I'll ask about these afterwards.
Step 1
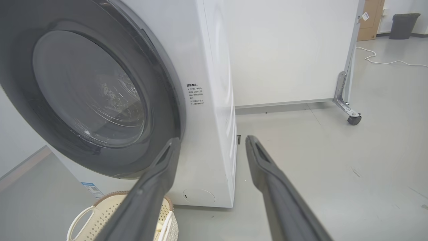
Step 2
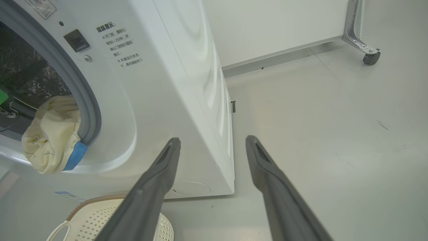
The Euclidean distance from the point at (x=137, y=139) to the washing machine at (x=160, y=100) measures 0.10 m.
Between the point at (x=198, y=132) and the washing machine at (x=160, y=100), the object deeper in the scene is the point at (x=198, y=132).
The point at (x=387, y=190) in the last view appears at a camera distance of 0.36 m.
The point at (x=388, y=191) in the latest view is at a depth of 0.36 m.
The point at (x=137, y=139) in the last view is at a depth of 0.28 m.
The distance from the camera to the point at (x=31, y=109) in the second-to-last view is 0.41 m.
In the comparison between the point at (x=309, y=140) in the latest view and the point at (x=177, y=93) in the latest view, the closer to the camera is the point at (x=177, y=93) in the latest view.
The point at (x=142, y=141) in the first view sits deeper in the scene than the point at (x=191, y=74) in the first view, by 0.10 m.
